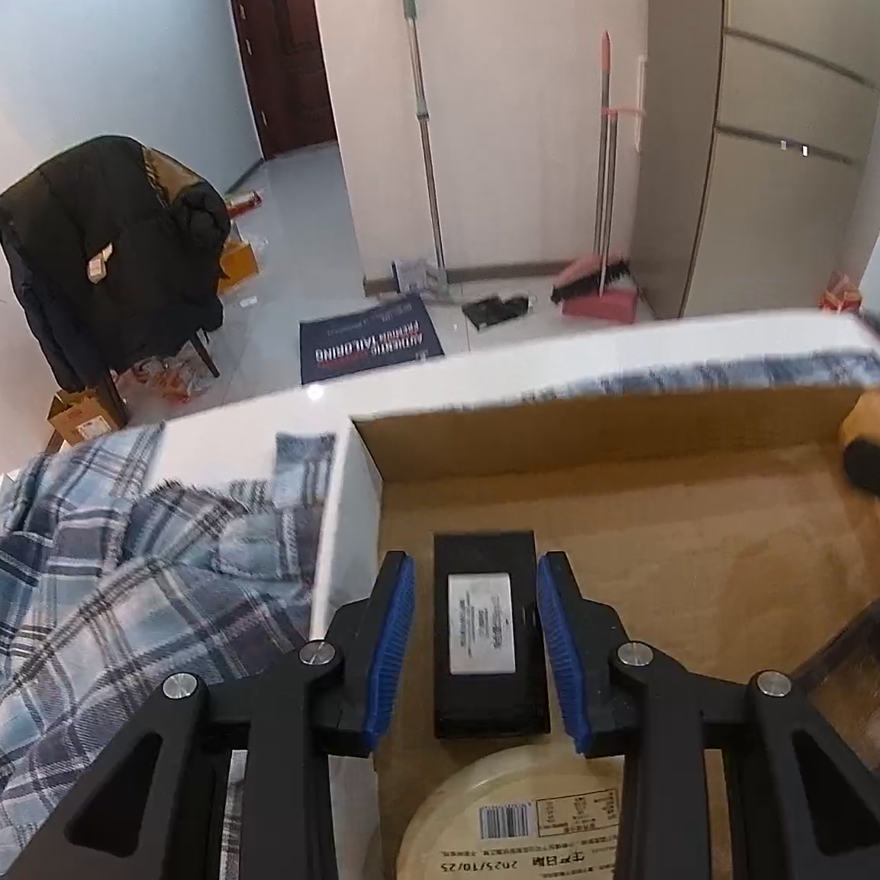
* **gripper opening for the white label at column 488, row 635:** 1.9 cm.
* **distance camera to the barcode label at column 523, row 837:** 7.3 cm.
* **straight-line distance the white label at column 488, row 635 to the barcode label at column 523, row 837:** 6.4 cm.
